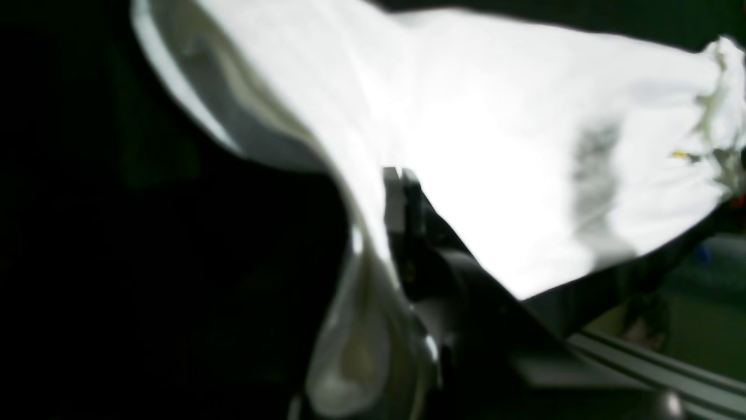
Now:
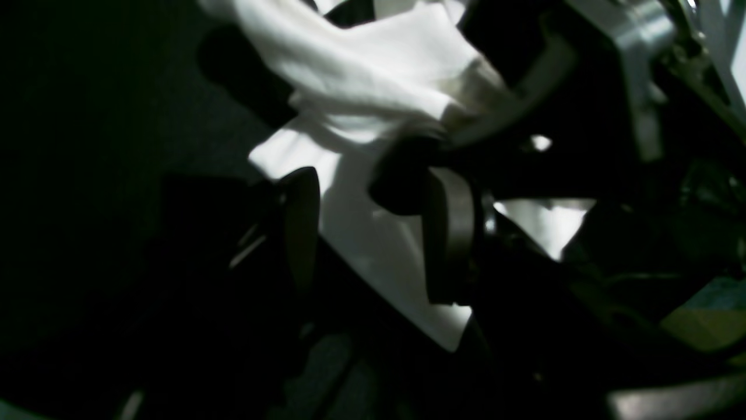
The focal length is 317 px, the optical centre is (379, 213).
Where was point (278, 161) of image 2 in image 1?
[574, 46]
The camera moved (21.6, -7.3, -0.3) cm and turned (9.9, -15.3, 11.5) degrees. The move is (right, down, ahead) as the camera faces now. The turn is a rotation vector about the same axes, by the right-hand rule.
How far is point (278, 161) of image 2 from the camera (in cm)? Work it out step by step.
Same point in image 1: (574, 46)
Lens distortion: small
With the camera's turn undone = (574, 46) rotated by (-9.9, 15.3, -11.5) degrees = (649, 37)
Parallax in x = 649 - 278 = 371 px
Pixels from centre = 649 - 379 = 270 px
Depth = (focal length * move right - pixels from centre * move ahead) / parallax = (317 * 21.6 - 270 * (-0.3)) / 371 = (6847.2 - (-81)) / 371 = 6928.2 / 371 = 18.7 cm
